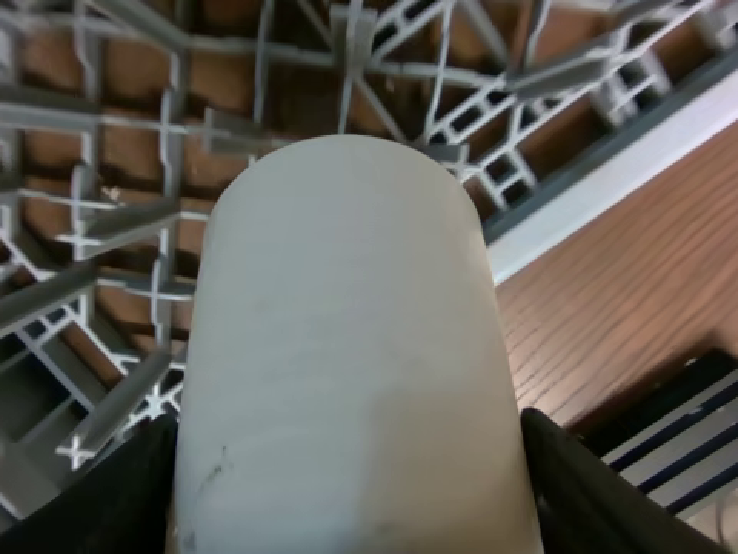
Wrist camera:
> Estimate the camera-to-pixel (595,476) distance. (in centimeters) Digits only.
7.4
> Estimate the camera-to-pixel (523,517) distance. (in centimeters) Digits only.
8.2
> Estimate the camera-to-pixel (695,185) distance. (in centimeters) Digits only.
24.8
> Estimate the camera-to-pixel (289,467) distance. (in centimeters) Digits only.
7.1
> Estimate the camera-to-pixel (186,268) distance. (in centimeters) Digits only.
24.4
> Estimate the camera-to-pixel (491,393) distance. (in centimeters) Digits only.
8.7
